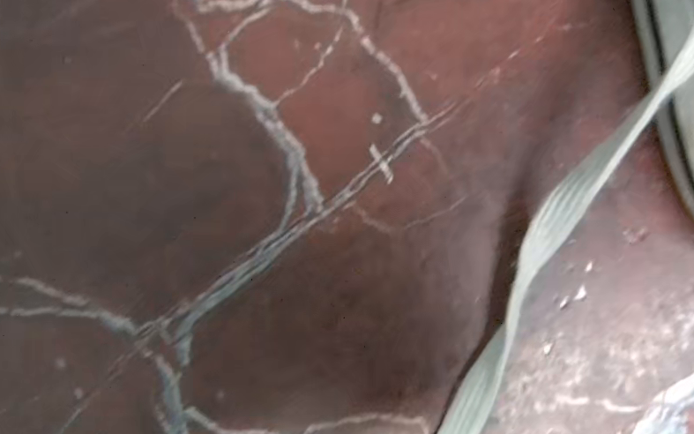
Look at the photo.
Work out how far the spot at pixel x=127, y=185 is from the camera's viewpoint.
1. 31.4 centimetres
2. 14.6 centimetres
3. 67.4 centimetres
2.
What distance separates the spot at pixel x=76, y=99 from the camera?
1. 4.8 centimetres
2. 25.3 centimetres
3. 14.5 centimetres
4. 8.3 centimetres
3.
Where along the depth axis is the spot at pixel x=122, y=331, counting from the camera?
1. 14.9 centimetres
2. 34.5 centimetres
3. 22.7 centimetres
1.
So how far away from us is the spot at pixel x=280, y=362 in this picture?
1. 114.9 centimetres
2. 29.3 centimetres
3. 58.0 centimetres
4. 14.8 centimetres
4.
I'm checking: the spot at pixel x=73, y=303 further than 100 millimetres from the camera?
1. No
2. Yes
2.
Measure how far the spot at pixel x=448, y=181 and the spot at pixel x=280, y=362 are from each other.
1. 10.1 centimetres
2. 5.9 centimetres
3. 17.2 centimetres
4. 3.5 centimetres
2.
